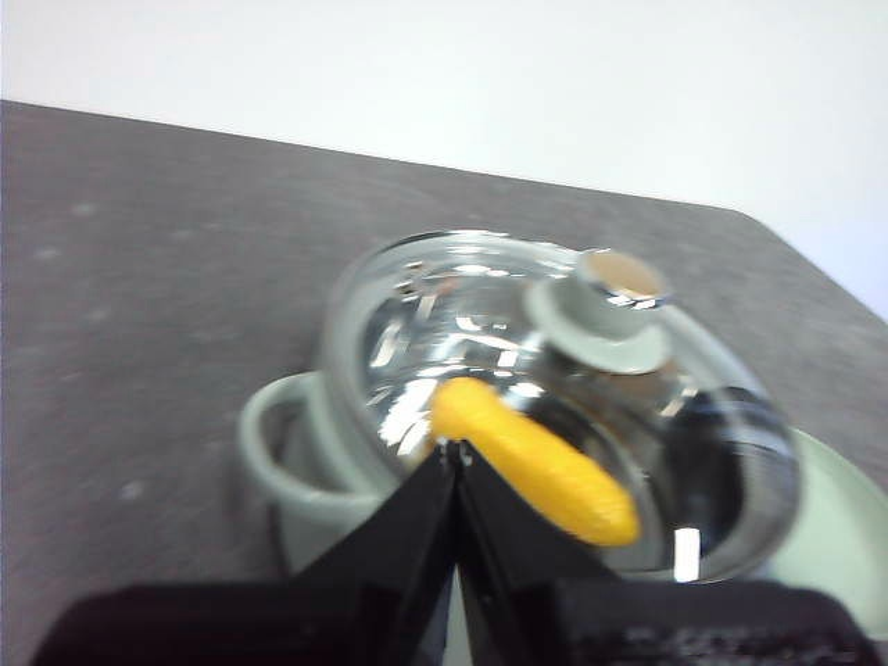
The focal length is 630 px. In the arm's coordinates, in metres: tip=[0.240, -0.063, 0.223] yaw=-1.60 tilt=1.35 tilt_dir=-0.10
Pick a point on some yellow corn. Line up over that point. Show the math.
Yellow corn: pixel (534, 462)
Spot straight below the gripper: below the picture
Gap right in the picture: about 0.083 m
Gap up in the picture: about 0.142 m
Picture right, in the arm's axes = (cos(yaw), sin(yaw)) = (cos(-1.60), sin(-1.60)) = (-0.029, -1.000)
Picture up, in the arm's axes = (-sin(yaw), cos(yaw)) = (1.000, -0.029)
Move = gap right * picture right + gap up * picture up = 0.083 * (-0.029, -1.000) + 0.142 * (1.000, -0.029) = (0.140, -0.087) m
New position = tip + move = (0.240, -0.063) + (0.140, -0.087) = (0.380, -0.150) m
Distance to move = sqrt(0.140^2 + (-0.087)^2) = 0.165 m
Lined up before the move (within 0.02 m)? 0.165 >= 0.02, so no
